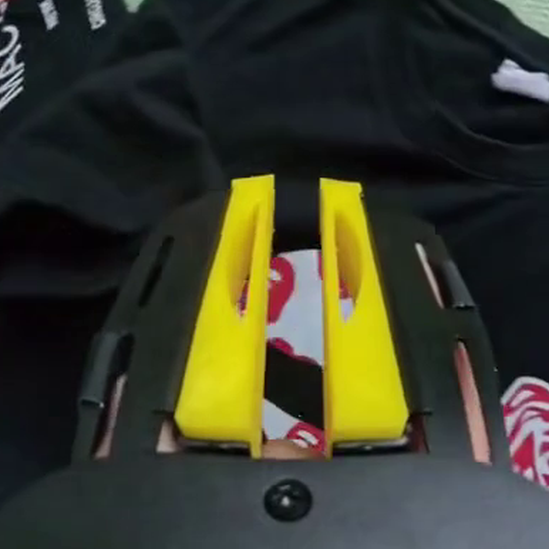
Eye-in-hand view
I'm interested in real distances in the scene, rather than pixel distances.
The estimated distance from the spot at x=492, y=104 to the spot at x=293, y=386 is 209 millimeters.
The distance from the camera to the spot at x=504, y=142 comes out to 196 millimeters.
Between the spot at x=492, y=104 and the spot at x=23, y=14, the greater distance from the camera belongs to the spot at x=23, y=14.
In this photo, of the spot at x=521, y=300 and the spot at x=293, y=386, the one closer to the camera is the spot at x=521, y=300.
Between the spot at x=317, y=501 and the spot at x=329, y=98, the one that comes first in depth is the spot at x=317, y=501.
